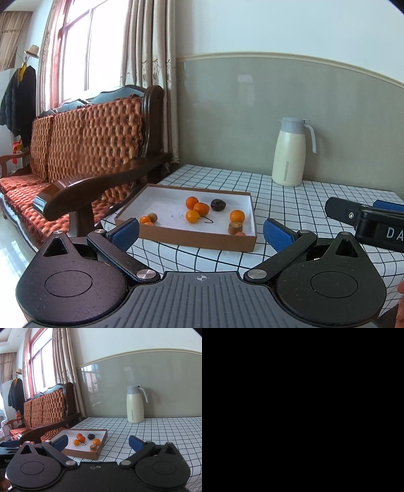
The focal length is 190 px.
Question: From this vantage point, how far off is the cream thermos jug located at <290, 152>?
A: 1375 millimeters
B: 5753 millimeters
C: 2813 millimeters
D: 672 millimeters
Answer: D

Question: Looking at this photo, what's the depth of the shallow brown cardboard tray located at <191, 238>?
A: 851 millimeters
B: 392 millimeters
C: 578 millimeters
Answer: B

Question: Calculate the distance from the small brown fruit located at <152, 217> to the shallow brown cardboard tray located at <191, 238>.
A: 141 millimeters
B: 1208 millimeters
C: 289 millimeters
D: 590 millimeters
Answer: A

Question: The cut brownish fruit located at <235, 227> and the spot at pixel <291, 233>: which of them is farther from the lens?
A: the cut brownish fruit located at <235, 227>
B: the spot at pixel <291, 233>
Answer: A

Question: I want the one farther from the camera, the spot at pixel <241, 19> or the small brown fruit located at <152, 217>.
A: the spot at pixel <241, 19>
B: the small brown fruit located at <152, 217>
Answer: A

